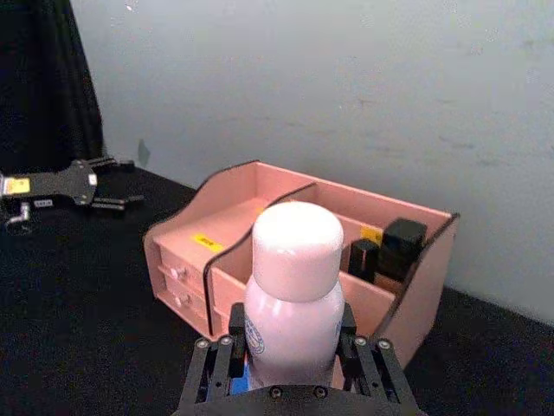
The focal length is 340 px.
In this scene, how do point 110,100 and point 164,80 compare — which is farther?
point 110,100

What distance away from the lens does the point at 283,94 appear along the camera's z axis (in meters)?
0.543

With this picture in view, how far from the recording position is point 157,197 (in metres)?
0.748

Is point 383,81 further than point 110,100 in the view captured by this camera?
No

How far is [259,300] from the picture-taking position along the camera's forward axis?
0.417ft

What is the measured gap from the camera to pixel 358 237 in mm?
342

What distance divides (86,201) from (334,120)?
0.346 meters

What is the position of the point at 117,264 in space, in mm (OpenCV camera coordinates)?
(-232, 84, 501)

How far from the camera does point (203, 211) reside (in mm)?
449

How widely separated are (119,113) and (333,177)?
0.687m

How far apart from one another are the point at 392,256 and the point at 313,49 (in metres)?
0.336

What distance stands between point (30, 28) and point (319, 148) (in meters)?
0.845

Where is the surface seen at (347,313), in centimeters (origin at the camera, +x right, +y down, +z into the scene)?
(3.2, 4.6, 14.9)

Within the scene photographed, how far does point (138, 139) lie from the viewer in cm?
90.9

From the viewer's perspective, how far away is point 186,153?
781mm

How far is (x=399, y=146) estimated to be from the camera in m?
0.444

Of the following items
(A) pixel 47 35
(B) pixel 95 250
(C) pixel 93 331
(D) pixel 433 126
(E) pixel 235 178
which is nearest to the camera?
(C) pixel 93 331

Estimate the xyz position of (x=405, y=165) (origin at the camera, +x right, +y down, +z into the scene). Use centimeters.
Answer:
(17.2, -5.6, 44.7)

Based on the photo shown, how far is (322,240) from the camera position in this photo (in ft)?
0.369

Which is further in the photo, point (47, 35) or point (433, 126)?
point (47, 35)

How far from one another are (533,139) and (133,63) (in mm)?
801

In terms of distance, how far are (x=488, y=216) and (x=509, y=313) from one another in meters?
0.115

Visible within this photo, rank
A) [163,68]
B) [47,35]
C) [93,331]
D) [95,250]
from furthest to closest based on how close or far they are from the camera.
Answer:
[47,35] > [163,68] > [95,250] > [93,331]
